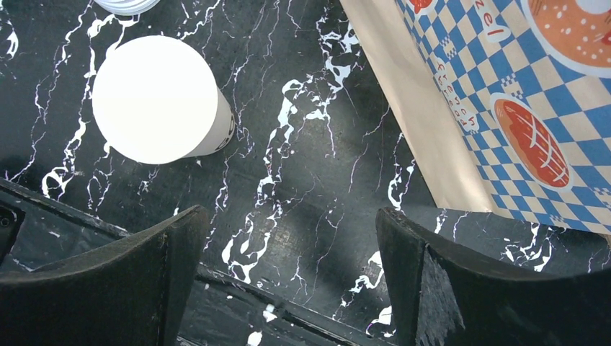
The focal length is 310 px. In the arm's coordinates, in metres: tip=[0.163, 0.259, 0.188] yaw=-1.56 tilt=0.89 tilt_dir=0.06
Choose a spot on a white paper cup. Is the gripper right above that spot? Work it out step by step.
White paper cup: at (162, 111)
Where the gripper would land: (305, 196)
Gap right in the picture: about -0.091 m
Gap up in the picture: about 0.063 m
Picture right, in the arm's axes = (cos(yaw), sin(yaw)) = (cos(-1.56), sin(-1.56)) = (0.011, -1.000)
Picture up, in the arm's axes = (-sin(yaw), cos(yaw)) = (1.000, 0.011)
Move = gap right * picture right + gap up * picture up = -0.091 * (0.011, -1.000) + 0.063 * (1.000, 0.011) = (0.062, 0.092) m
Target = tip + move = (0.163, 0.259) + (0.062, 0.092) = (0.225, 0.351) m
Length of the move = sqrt(0.062^2 + 0.092^2) = 0.111 m
Lined up (within 0.02 m)? 0.111 >= 0.02, so no
